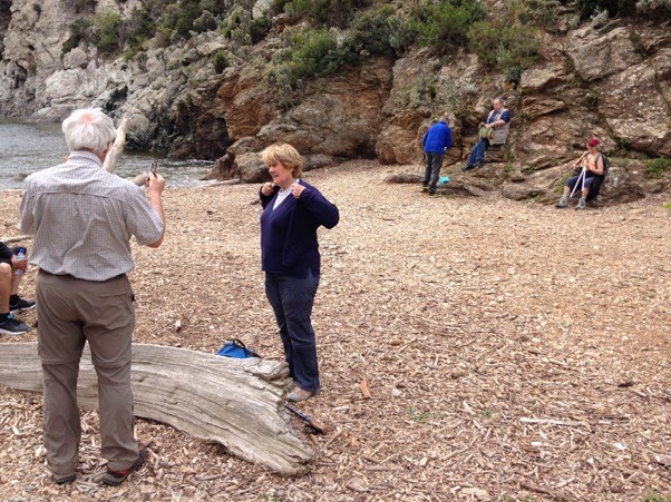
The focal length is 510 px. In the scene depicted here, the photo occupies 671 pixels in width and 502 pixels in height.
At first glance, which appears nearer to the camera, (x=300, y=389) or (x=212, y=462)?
(x=212, y=462)

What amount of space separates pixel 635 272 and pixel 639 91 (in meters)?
7.35

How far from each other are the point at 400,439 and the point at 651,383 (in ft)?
7.26

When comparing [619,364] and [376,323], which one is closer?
[619,364]

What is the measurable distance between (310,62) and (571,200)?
11.3m

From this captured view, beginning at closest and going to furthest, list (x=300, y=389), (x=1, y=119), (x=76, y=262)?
(x=76, y=262), (x=300, y=389), (x=1, y=119)

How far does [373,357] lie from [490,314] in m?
1.61

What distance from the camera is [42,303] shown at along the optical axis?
8.84ft

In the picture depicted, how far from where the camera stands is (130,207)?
2.70 metres

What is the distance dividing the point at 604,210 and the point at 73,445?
9.80 m

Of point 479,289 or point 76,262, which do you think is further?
point 479,289

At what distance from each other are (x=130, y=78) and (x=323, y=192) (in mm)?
31573

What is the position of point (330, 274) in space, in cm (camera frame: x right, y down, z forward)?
(-7, 31, 675)

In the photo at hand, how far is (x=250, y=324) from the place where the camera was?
517cm

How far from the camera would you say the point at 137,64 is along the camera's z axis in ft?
129

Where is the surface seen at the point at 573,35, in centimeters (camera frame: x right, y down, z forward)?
(614, -558, 1324)

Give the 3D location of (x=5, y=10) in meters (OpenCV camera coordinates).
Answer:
(-44.50, -32.42, 68.52)

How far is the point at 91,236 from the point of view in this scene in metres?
2.67

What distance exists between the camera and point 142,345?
3.74 m

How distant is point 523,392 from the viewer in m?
4.07

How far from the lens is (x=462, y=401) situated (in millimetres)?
3944

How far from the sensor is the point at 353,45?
1845 cm

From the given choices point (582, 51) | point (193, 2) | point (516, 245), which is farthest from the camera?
point (193, 2)
